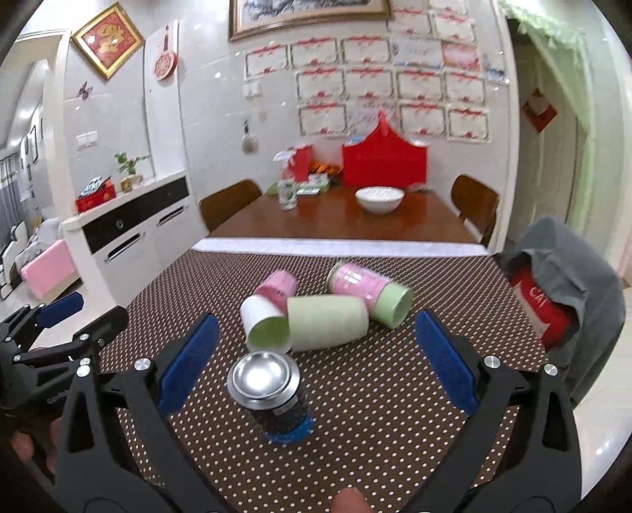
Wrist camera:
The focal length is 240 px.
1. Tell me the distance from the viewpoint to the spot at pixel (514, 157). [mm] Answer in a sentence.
The distance between the lens and the spot at pixel (514, 157) is 1059 millimeters.
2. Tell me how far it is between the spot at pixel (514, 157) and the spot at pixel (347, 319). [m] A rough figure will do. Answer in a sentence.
The spot at pixel (514, 157) and the spot at pixel (347, 319) sit about 1.52 meters from each other.
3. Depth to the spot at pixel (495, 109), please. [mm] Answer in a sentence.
The spot at pixel (495, 109) has a depth from the camera of 966 millimeters.
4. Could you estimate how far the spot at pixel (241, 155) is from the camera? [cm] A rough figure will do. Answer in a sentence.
The range from the camera to the spot at pixel (241, 155) is 141 centimeters.
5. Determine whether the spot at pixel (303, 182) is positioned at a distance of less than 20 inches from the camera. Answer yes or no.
No
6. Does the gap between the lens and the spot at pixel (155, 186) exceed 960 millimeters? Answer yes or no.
Yes
